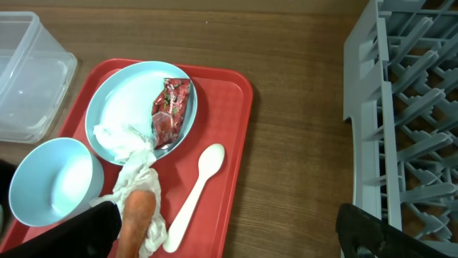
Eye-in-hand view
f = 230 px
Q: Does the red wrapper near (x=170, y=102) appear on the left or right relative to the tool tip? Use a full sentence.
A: Relative to the gripper, the red wrapper near (x=170, y=102) is on the left.
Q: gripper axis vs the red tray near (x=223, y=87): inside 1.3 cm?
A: Nope
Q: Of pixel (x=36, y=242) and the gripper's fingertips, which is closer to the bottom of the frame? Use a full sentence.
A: Pixel (x=36, y=242) is closer to the bottom edge than the gripper's fingertips.
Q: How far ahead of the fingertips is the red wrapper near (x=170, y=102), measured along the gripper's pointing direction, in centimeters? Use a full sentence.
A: Looking down the gripper's axis, the fingertips are behind the red wrapper near (x=170, y=102) by 27.5 cm.
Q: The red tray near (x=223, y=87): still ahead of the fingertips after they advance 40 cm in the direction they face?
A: Nope
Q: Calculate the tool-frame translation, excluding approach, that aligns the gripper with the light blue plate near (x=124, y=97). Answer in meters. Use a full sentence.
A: The sideways and vertical offset from the gripper's axis to the light blue plate near (x=124, y=97) is 0.177 m to the left and 0.046 m down.
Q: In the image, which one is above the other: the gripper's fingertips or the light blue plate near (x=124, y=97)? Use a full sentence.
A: The light blue plate near (x=124, y=97) appears above the gripper's fingertips in the image.
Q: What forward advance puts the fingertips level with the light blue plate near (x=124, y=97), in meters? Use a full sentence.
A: The approach-axis offset between the TCP and the light blue plate near (x=124, y=97) is 0.313 m.
